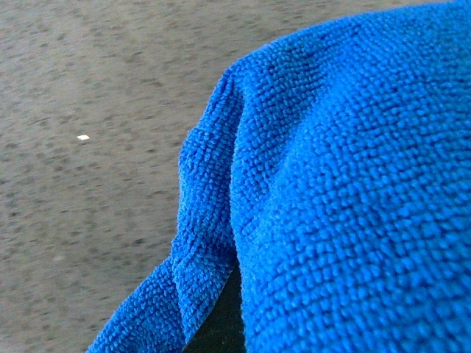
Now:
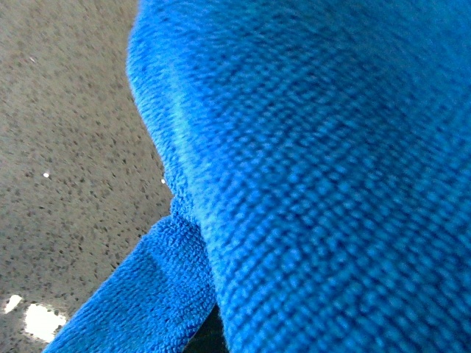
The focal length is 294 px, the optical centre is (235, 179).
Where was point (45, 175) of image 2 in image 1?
out of view
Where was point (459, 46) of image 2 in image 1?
out of view
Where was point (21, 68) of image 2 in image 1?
out of view
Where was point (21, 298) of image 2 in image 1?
out of view
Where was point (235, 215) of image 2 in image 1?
moved
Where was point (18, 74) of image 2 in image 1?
out of view
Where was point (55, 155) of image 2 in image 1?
out of view
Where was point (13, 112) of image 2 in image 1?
out of view
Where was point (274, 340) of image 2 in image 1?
moved
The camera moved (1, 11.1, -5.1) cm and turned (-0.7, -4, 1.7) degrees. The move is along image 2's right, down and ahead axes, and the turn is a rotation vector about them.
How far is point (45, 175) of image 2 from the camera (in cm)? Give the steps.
Match in image 1: out of view, so can't triangulate
Depth by eye ≈ 16.0 cm
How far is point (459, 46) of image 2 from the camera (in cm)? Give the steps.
Match in image 1: out of view, so can't triangulate
Depth by eye ≈ 6.4 cm
